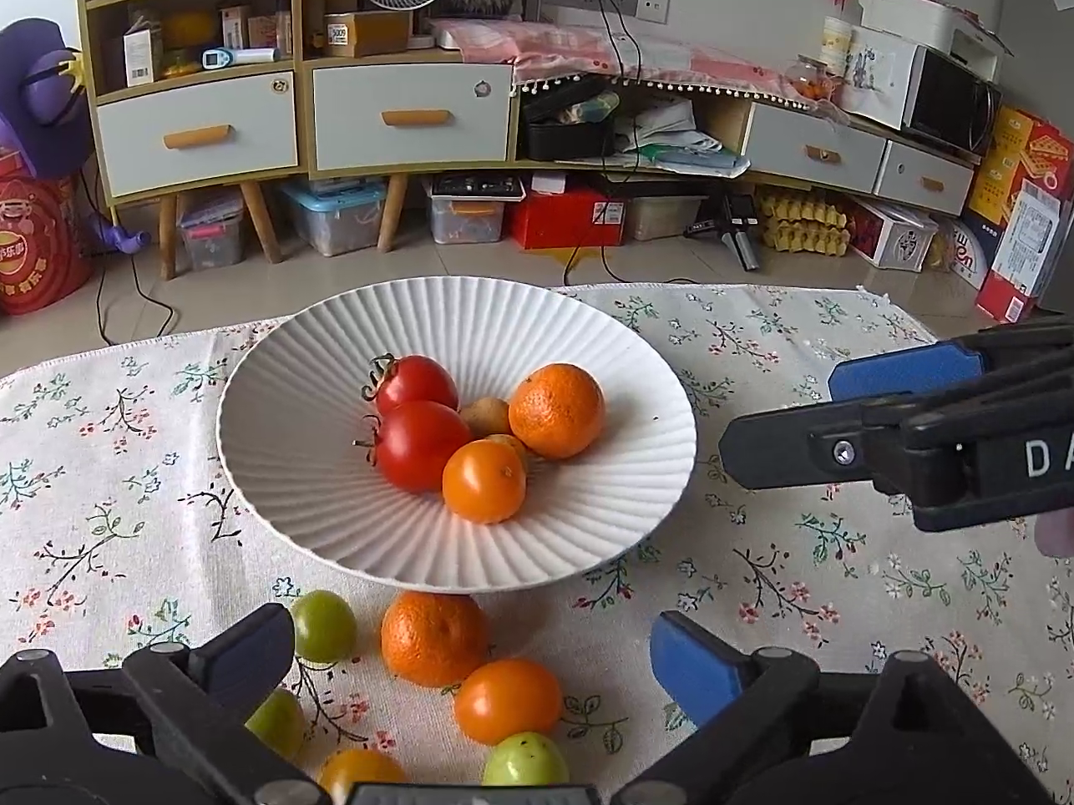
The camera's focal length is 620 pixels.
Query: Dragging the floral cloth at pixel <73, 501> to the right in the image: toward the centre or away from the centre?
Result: Toward the centre
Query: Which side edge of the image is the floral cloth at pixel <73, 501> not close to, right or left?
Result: Right
